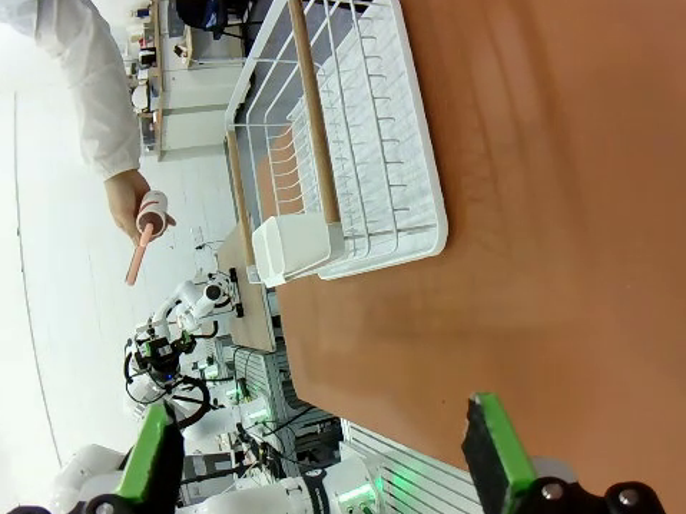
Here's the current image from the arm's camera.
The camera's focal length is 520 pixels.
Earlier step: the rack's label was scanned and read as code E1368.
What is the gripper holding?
Nothing; it's empty.
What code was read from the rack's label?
The code read from the label was E1368.
the point at (x=171, y=99) further than 7 feet from cam
yes
Tell which is farther away: the point at (x=679, y=274) or the point at (x=43, y=261).
point at (x=43, y=261)
what depth is the point at (x=96, y=415) at
Give it in feet. Digits only.
14.2
closer to camera: the basket at (x=361, y=171) or the point at (x=238, y=347)?
basket at (x=361, y=171)
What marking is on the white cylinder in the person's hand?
It has reddish stripes on it.
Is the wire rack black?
No, it's white.
